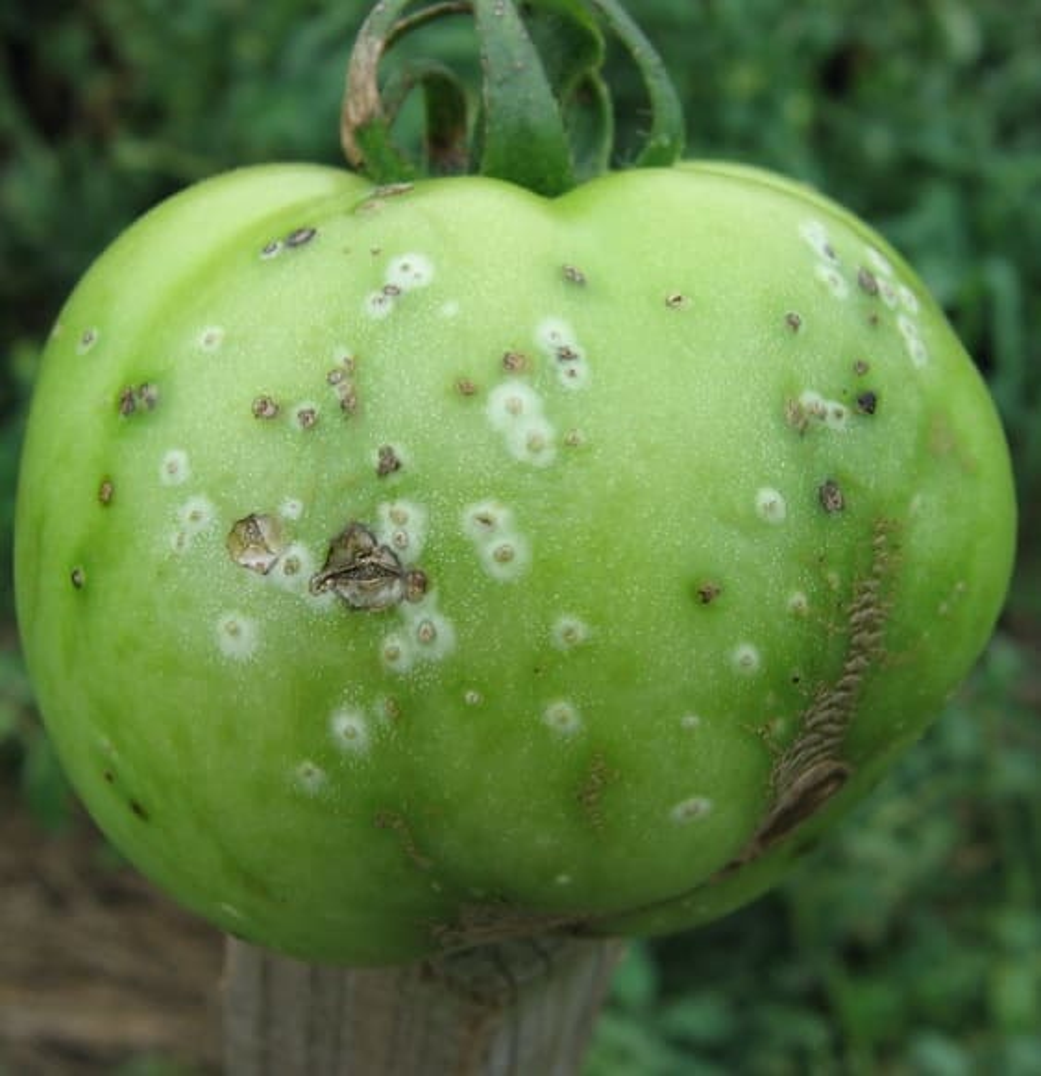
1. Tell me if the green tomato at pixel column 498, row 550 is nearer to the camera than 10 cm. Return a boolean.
False
